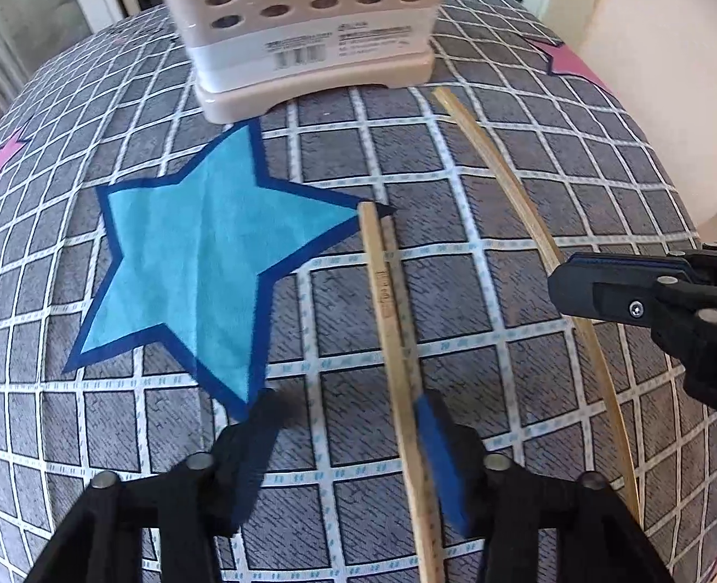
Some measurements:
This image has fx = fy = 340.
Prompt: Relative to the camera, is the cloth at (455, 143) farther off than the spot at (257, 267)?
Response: yes

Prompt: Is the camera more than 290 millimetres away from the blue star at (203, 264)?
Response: no

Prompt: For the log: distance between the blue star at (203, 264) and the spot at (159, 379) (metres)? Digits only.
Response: 0.055

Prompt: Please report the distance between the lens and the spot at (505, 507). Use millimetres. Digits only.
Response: 58

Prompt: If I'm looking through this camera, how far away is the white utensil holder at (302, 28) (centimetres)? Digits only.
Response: 13.4

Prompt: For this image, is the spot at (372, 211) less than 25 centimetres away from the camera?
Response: yes

